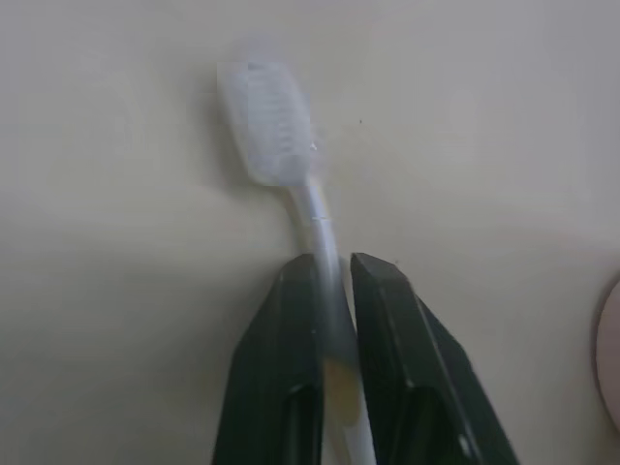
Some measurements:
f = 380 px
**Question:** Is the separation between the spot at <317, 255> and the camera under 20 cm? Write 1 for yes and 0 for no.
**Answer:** 1

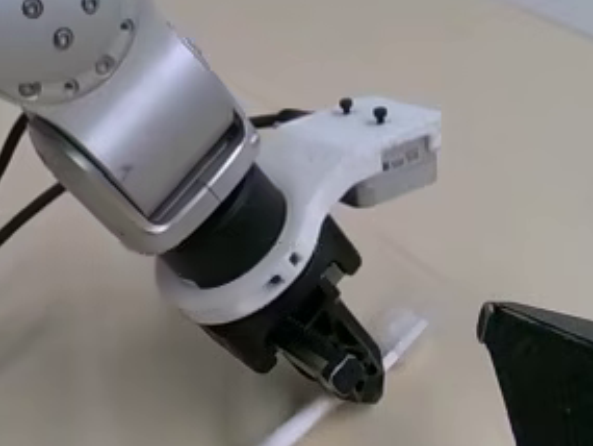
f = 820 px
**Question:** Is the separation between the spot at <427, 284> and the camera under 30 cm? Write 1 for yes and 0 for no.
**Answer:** 0

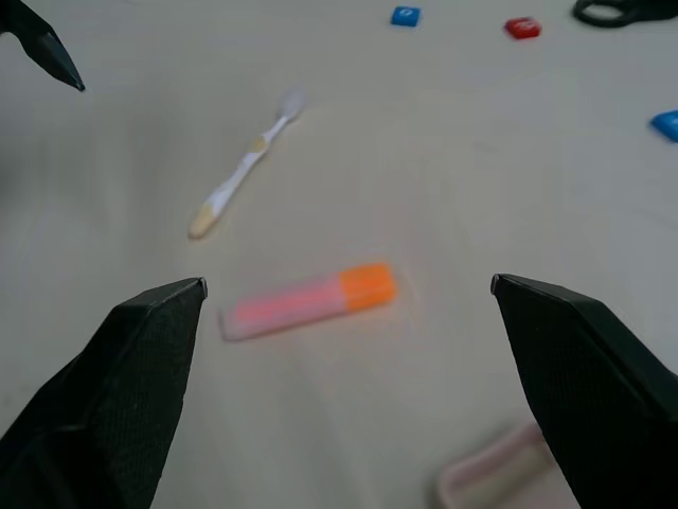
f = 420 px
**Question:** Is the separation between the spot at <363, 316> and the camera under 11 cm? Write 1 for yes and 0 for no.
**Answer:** 0

